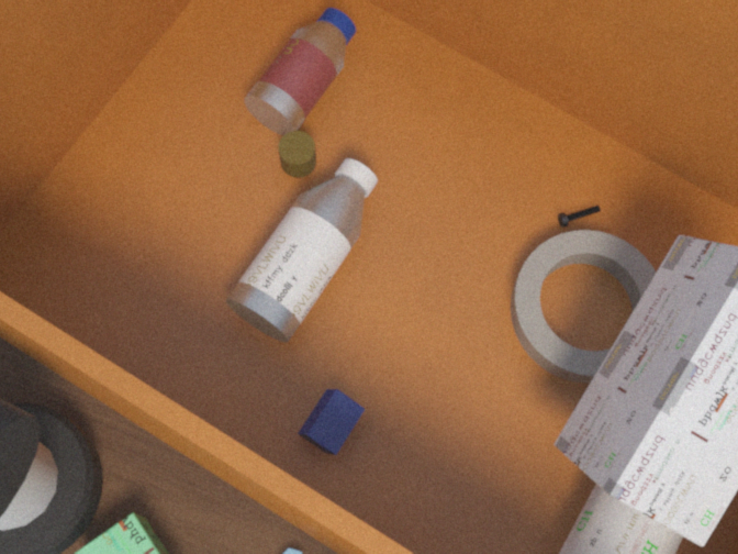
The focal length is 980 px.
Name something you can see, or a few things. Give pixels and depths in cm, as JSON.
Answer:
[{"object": "block", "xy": [331, 421], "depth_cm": 67.9}, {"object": "bottle", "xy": [303, 253], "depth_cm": 69.3}]

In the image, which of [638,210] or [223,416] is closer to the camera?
[223,416]

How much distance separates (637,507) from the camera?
534 millimetres

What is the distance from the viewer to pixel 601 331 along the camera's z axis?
2.405 feet

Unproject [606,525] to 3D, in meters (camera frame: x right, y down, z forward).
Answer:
(0.155, 0.162, 0.629)

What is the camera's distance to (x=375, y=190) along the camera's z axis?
30.19 inches

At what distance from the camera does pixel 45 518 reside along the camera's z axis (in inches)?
25.73

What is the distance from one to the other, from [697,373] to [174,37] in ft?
1.653

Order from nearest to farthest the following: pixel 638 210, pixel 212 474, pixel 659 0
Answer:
pixel 659 0 → pixel 212 474 → pixel 638 210

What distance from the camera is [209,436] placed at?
48.7 centimetres

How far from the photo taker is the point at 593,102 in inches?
29.81

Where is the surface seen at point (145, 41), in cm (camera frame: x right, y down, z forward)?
(-17.8, -18.7, 78.7)

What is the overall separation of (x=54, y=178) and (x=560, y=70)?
0.399 meters

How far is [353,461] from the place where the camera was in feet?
2.296

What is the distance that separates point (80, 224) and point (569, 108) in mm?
394

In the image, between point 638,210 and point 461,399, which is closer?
point 461,399

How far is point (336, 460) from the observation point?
0.700 m

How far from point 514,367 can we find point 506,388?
1.7 centimetres
